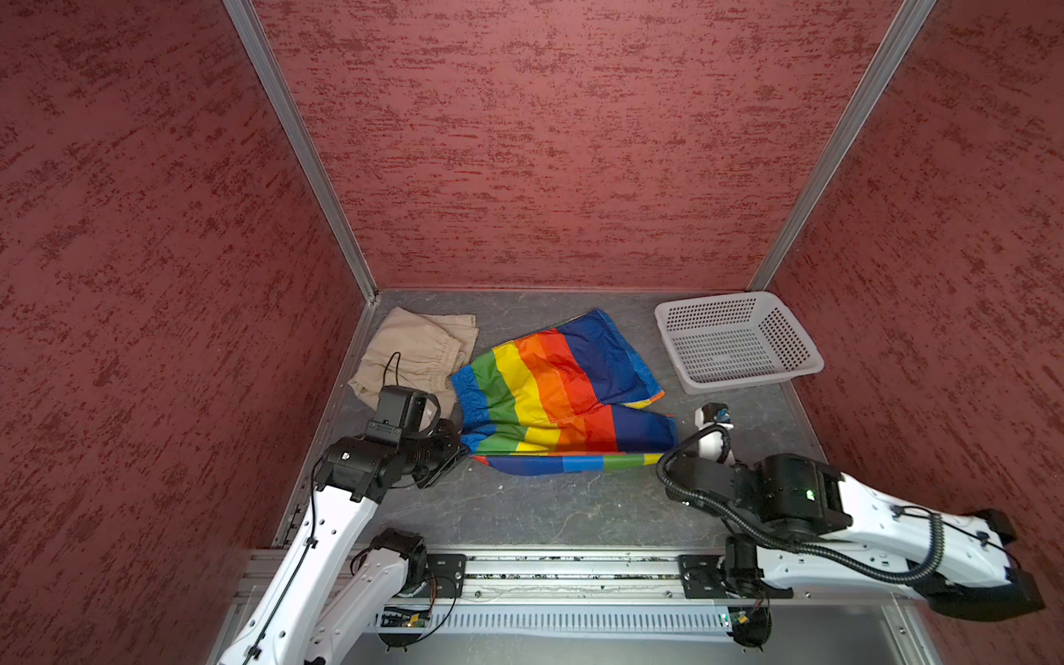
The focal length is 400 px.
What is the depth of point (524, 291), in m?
1.270
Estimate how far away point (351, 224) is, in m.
1.093
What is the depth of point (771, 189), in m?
1.013
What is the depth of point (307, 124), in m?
0.889
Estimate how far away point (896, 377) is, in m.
0.775
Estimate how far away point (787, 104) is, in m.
0.855
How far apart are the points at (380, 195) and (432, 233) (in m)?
0.158
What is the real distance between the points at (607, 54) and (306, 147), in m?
0.678
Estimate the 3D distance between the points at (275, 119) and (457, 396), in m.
0.714
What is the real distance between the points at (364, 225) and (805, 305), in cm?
119.4
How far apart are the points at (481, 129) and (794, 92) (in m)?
0.663
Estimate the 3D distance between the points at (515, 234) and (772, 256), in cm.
73.6
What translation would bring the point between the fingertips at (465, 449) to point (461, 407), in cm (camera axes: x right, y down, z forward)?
-5.1, -3.8, 21.1
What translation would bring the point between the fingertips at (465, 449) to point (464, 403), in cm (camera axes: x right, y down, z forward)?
-4.7, -4.5, 21.6
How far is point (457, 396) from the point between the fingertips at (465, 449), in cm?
25.0
